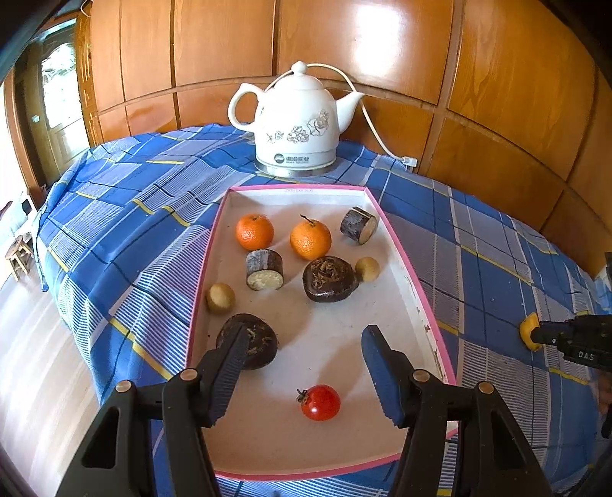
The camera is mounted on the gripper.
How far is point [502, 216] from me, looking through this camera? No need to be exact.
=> Point [502, 216] is at a depth of 36 cm.
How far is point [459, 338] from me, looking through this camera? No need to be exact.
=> Point [459, 338] is at a depth of 19 cm.
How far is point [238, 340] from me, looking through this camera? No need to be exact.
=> Point [238, 340] is at a depth of 10 cm.
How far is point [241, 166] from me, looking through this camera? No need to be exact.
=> Point [241, 166] is at a depth of 38 cm.
